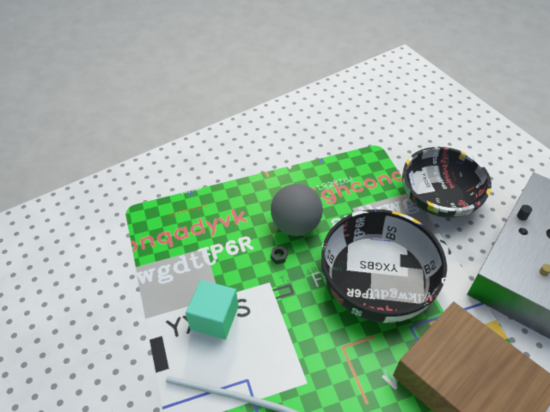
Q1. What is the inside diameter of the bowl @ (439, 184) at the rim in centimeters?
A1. 10.5

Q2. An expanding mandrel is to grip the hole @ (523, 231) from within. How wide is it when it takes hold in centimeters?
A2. 1.1

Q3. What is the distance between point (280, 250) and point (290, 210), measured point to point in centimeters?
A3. 5.6

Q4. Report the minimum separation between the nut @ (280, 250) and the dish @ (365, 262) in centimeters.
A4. 4.7

